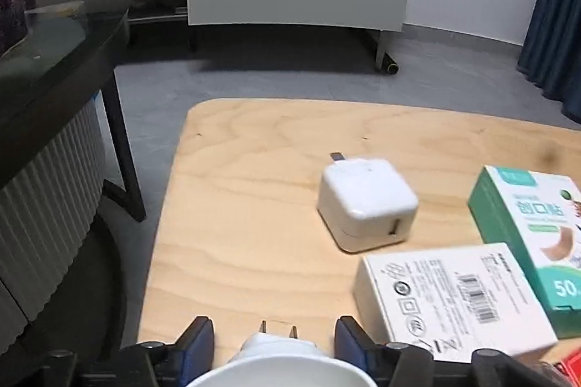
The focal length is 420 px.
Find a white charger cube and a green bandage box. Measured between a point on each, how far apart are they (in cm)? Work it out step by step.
White charger cube: pixel (366, 203), depth ≈ 19.3 cm
Green bandage box: pixel (554, 242), depth ≈ 17.6 cm
Gap across the image ≈ 10.0 cm
Depth gap = 19.3 - 17.6 = 1.7 cm
Distance = √(gap across the image² + depth gap²) = √(10.0² + 1.7²) = 10.1 cm
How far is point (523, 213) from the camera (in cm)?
18.9
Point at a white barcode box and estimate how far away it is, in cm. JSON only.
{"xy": [454, 300], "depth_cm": 15.6}
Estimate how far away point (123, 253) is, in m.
0.69
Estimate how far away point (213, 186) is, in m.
0.24
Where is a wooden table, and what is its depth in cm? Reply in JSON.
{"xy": [265, 142], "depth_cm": 27.2}
